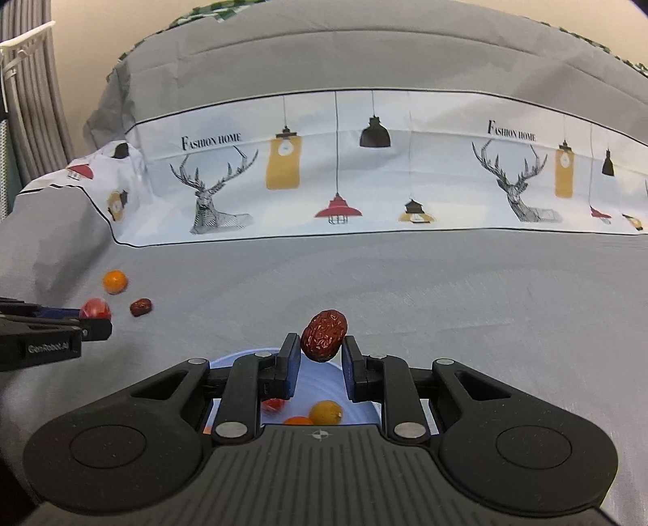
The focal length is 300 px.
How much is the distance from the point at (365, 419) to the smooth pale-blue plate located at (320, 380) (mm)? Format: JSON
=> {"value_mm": 59}
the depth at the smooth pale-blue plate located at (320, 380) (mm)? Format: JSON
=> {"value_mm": 269}
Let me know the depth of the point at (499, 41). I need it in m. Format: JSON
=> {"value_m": 0.401}
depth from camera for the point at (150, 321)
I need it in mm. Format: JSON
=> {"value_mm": 359}
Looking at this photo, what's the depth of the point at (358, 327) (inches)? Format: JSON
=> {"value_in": 13.0}
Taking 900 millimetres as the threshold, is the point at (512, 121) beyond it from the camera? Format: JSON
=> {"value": false}
